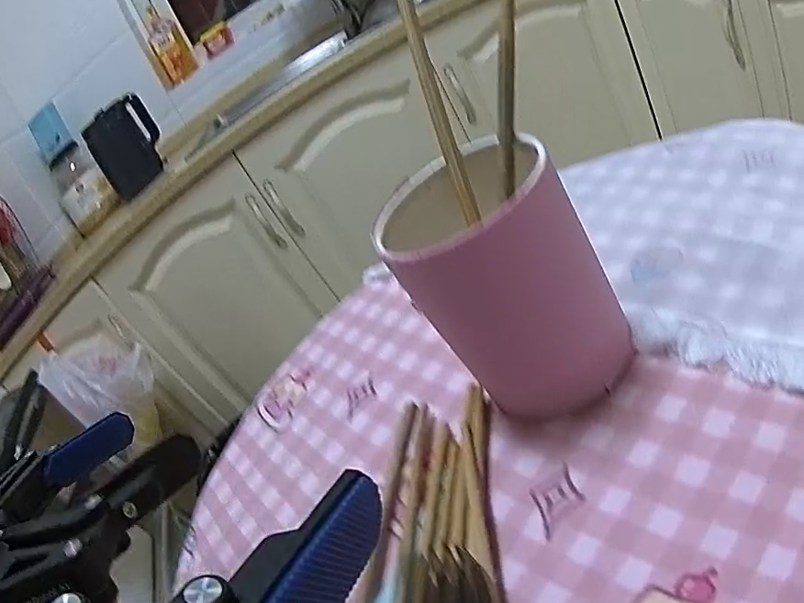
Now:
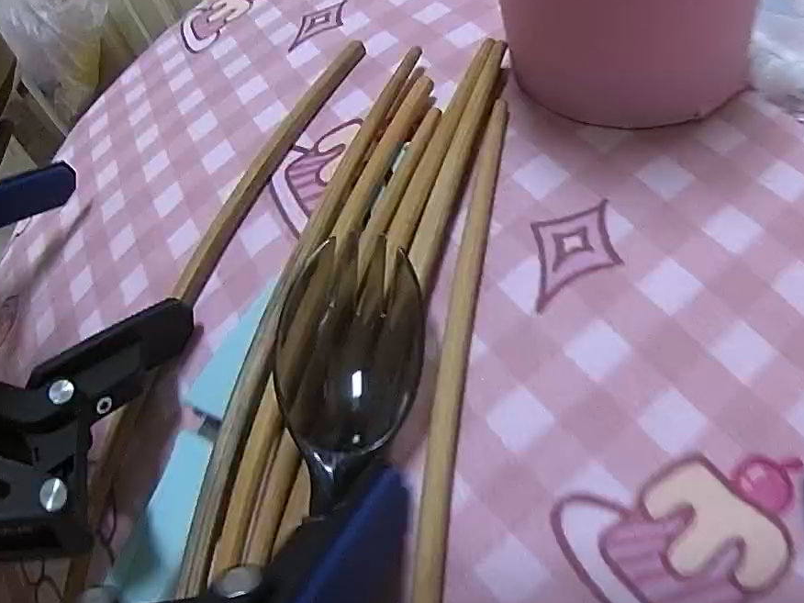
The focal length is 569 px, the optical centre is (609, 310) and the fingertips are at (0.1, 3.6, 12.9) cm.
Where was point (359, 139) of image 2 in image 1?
[414, 472]
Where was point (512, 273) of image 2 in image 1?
[527, 524]
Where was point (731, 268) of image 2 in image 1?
[647, 476]
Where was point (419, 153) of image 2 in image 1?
[454, 473]
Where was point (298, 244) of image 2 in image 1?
[402, 543]
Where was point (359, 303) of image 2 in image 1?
[447, 568]
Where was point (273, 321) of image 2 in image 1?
[402, 590]
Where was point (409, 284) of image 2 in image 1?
[468, 558]
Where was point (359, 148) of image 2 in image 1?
[416, 477]
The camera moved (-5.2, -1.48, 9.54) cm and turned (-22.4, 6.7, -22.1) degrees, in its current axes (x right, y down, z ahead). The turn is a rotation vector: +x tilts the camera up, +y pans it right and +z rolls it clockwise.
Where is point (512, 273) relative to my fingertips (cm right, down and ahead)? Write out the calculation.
Same point in image 1: (527, 524)
Lens distortion: too large to triangulate
Depth ~ 14.2 cm
Right of the camera = (x - centre x) * depth / focal length = (512 - 609) * 14.2 / 569 = -2.4 cm
Down from the camera = (y - centre y) * depth / focal length = (273 - 310) * 14.2 / 569 = -0.9 cm
From the fingertips = (right, down, depth) - fingertips = (-2.4, -0.9, 14.2) - (0.1, 3.6, 12.9) = (-2.5, -4.5, 1.3) cm
Between the fingers? no
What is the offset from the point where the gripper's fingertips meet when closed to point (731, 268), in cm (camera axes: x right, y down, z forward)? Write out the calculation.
Same point in image 1: (647, 476)
Lens distortion: small
Corrected for the turn = (647, 476) rotated by (22.4, -6.7, 22.1) degrees = (560, 243)
Shift in x = 560 - 731 = -171 px
Pixels from centre = 560 - 609 = -49 px
Depth = (focal length * move right - pixels from centre * move ahead) / shift = (569 * (-5.2) - (-49) * 9.54) / (-171) = (-2958.8 - (-467.46)) / (-171) = -2491.34 / (-171) = 14.6 cm
Right of the camera = (x - centre x) * depth / focal length = (731 - 609) * 14.6 / 569 = 3.1 cm
Down from the camera = (y - centre y) * depth / focal length = (268 - 310) * 14.6 / 569 = -1.1 cm
From the fingertips = (right, down, depth) - fingertips = (3.1, -1.1, 14.6) - (0.1, 3.6, 12.9) = (3.0, -4.7, 1.7) cm
Between the fingers? no
